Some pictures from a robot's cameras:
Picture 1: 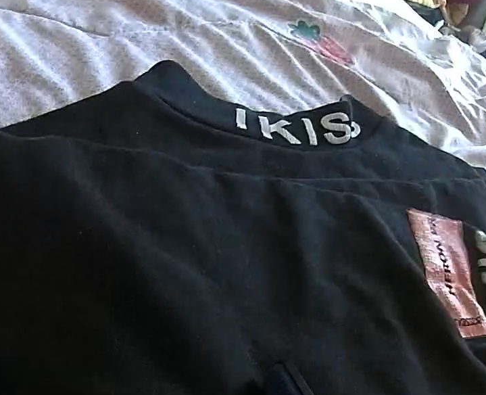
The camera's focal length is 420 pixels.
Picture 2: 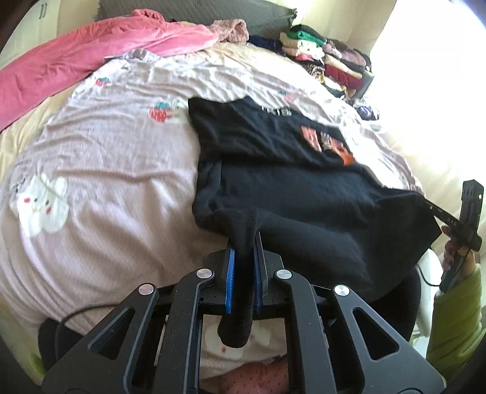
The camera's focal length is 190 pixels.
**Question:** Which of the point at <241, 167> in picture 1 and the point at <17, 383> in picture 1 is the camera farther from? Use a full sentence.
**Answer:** Seen from the camera, of the point at <241, 167> in picture 1 and the point at <17, 383> in picture 1 the further one is the point at <241, 167> in picture 1.

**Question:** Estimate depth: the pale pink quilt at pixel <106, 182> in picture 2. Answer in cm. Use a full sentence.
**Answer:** As far as I can tell, the pale pink quilt at pixel <106, 182> in picture 2 is 19.5 cm from the camera.

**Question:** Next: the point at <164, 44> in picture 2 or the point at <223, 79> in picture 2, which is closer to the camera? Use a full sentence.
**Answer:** From the camera's viewpoint, the closer of the point at <164, 44> in picture 2 and the point at <223, 79> in picture 2 is the point at <223, 79> in picture 2.

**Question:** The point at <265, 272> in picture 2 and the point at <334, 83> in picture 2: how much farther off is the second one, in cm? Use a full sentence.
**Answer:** From the camera, the point at <334, 83> in picture 2 is more distant than the point at <265, 272> in picture 2 by 141.7 cm.

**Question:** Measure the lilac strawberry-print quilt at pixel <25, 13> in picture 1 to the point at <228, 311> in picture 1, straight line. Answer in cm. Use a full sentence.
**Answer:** The distance separating the lilac strawberry-print quilt at pixel <25, 13> in picture 1 and the point at <228, 311> in picture 1 is roughly 24.5 cm.

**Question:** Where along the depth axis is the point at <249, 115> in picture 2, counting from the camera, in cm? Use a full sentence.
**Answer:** The photo places the point at <249, 115> in picture 2 at a depth of 33.9 cm.

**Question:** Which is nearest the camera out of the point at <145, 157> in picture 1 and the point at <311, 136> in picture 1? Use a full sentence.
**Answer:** In the comparison between the point at <145, 157> in picture 1 and the point at <311, 136> in picture 1, the closer to the camera is the point at <145, 157> in picture 1.

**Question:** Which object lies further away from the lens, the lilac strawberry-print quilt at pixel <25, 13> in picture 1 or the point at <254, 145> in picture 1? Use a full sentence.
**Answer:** Of the lilac strawberry-print quilt at pixel <25, 13> in picture 1 and the point at <254, 145> in picture 1, the camera is farther from the lilac strawberry-print quilt at pixel <25, 13> in picture 1.

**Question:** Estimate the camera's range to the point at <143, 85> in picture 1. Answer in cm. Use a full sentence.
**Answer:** The distance from the camera to the point at <143, 85> in picture 1 is 19.2 cm.

